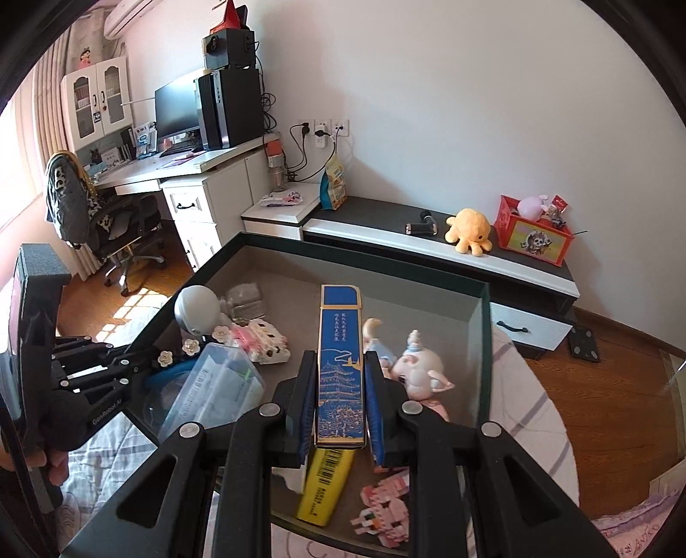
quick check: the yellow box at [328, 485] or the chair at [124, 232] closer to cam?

the yellow box

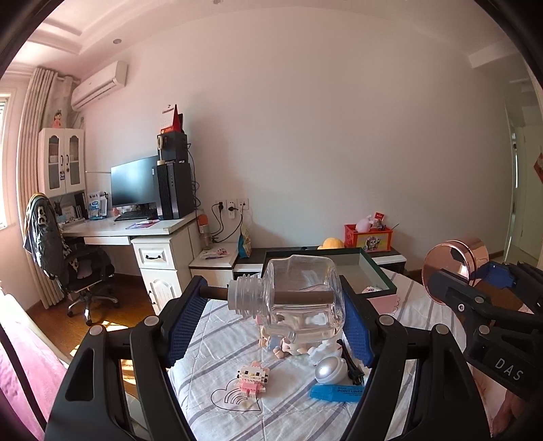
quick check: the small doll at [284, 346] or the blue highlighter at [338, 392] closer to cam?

the blue highlighter

